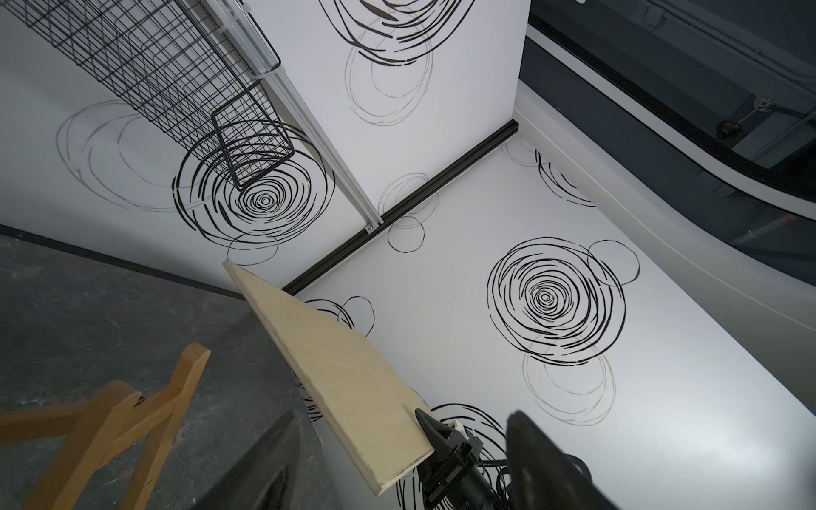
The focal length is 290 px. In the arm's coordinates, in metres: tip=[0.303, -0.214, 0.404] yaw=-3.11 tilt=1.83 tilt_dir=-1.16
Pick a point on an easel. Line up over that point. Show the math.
Easel: at (103, 423)
Where the gripper would land: below the image
Error right in the image ~ -0.070 m
Error up in the image ~ 0.065 m
Image right, in the arm's axes = (cos(yaw), sin(yaw)) = (cos(-3.11), sin(-3.11)) = (-1.000, -0.032)
Image up, in the arm's axes = (-sin(yaw), cos(yaw)) = (0.032, -1.000)
Move = error right * image right + error up * image up = -0.070 * (-1.000, -0.032) + 0.065 * (0.032, -1.000) = (0.072, -0.063) m
Target = tip + move = (0.303, -0.214) + (0.072, -0.063) = (0.375, -0.277) m
Distance to move = sqrt(0.072**2 + (-0.063)**2) = 0.096 m
Lined up before the move (within 0.02 m)? 0.096 >= 0.02, so no
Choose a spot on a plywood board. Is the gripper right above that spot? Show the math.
Plywood board: at (392, 449)
Where the gripper would land: below the image
Error right in the image ~ 0.099 m
Error up in the image ~ 0.193 m
Image right, in the arm's axes = (cos(yaw), sin(yaw)) = (cos(-3.11), sin(-3.11)) = (-1.000, -0.032)
Image up, in the arm's axes = (-sin(yaw), cos(yaw)) = (0.032, -1.000)
Move = error right * image right + error up * image up = 0.099 * (-1.000, -0.032) + 0.193 * (0.032, -1.000) = (-0.093, -0.196) m
Target = tip + move = (0.303, -0.214) + (-0.093, -0.196) = (0.210, -0.410) m
Distance to move = sqrt((-0.093)**2 + (-0.196)**2) = 0.217 m
Lined up (within 0.02 m)? 0.217 >= 0.02, so no
